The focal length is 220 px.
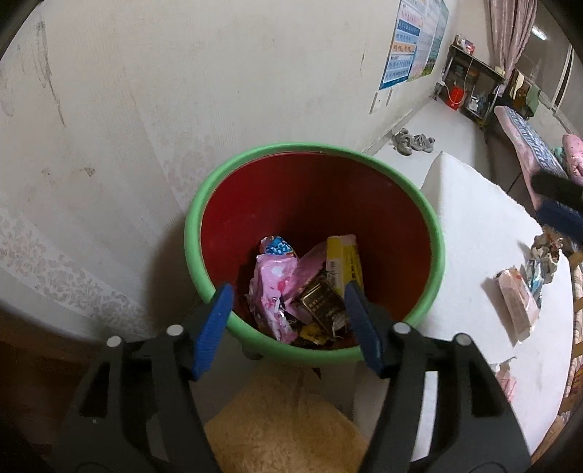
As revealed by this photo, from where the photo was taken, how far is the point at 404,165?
3.300ft

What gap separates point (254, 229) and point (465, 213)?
1.036 feet

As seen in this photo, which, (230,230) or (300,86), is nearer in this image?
(230,230)

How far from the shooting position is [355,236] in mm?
331

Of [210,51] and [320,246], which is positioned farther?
[320,246]

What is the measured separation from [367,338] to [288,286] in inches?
9.43

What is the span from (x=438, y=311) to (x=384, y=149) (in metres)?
1.069

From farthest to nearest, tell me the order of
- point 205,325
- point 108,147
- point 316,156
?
point 316,156, point 108,147, point 205,325

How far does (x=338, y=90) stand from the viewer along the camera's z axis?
451 mm

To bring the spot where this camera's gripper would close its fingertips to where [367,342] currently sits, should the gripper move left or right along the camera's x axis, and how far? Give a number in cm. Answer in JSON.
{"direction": "right", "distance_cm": 3.0}

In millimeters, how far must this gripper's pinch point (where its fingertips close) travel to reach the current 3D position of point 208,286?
63

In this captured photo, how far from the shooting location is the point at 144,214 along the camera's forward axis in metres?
0.266

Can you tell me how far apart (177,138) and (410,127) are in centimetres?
152.3

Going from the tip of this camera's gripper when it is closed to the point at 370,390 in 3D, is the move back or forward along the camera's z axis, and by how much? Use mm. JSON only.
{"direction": "forward", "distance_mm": 26}

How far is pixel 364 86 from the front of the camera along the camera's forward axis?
0.533m

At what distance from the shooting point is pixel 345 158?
0.878 ft

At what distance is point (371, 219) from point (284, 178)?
13.0 cm

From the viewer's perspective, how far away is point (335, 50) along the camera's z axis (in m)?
0.342

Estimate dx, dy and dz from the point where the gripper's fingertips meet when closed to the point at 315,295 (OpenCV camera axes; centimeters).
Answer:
(3.4, 5.7, 16.9)

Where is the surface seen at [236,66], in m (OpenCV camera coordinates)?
(-0.071, -0.214, 0.232)

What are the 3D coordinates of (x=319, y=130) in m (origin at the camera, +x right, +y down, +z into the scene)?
(0.072, -0.241, 0.510)

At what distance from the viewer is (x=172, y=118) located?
21.8 centimetres

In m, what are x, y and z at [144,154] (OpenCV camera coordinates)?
(-0.175, -0.089, 0.217)

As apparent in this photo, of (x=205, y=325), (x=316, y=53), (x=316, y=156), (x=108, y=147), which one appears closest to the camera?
(x=205, y=325)

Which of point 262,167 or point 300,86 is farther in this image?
point 300,86

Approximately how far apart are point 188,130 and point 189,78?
7.1 centimetres

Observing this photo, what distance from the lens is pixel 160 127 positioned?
212 mm
